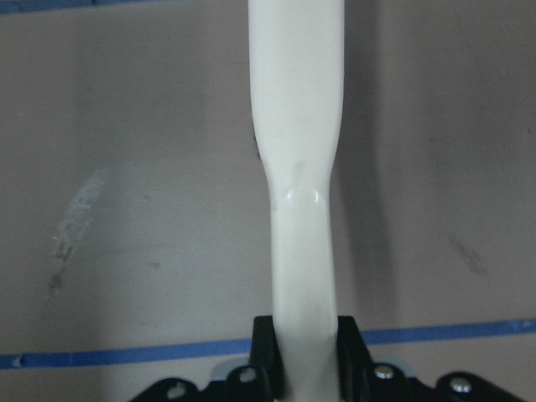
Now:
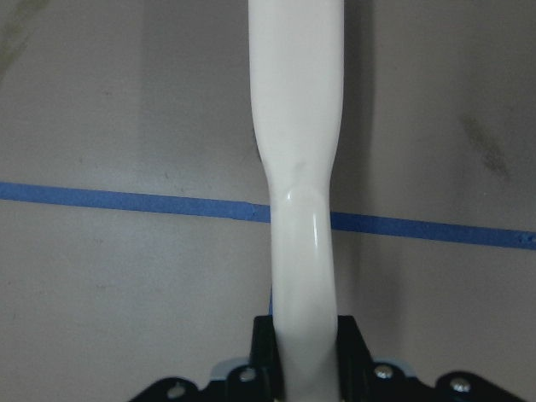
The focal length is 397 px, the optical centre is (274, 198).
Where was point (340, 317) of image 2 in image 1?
on the gripper
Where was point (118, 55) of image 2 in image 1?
[180, 248]
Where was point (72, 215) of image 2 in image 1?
hidden
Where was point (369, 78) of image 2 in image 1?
[381, 241]
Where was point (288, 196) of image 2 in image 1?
moved
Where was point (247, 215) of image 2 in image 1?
hidden
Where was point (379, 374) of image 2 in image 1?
on the gripper
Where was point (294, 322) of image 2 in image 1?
moved
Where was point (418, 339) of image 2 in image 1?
out of view
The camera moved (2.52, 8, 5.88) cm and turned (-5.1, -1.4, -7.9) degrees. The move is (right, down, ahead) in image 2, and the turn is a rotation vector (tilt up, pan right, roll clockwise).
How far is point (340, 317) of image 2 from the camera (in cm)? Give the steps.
Same point in image 1: it moves with the camera, so can't triangulate
Estimated depth ≈ 15.5 cm
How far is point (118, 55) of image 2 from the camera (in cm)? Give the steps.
Same point in image 1: (180, 248)
Lens distortion: small
Without the rotation = (180, 248) rotated by (5.1, 1.4, 7.9) degrees = (187, 200)
Parallax in y = 200 − 55 = 145 px
Pixels from centre = 200 − 198 = 2 px
Depth = (focal length × move down − pixels from centre × move ahead) / parallax = (397 × 8 − 2 × 5.88) / 145 = (3176 − 11.76) / 145 = 3164.24 / 145 = 21.8 cm
